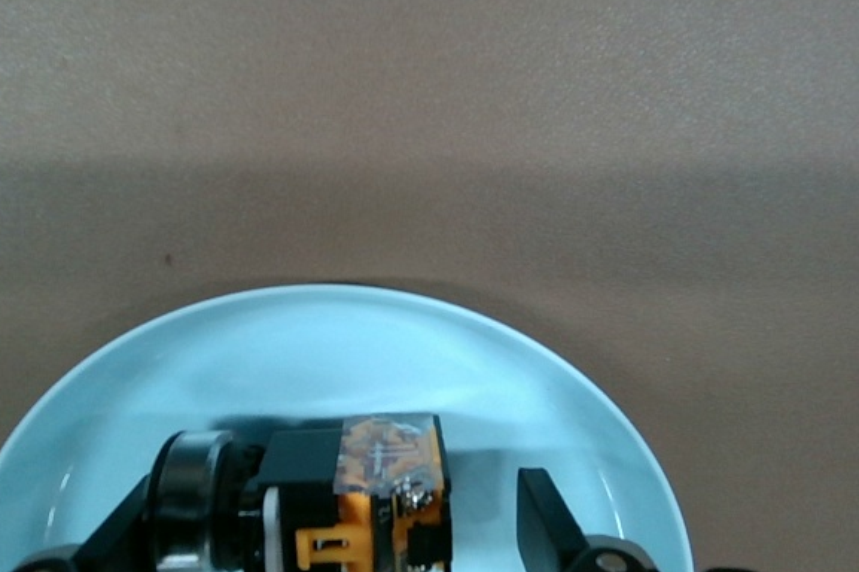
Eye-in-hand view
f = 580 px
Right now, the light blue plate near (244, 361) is 0.05 m from the gripper tips.
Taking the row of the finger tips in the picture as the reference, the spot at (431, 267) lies above it.
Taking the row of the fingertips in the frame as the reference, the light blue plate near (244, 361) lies above it.
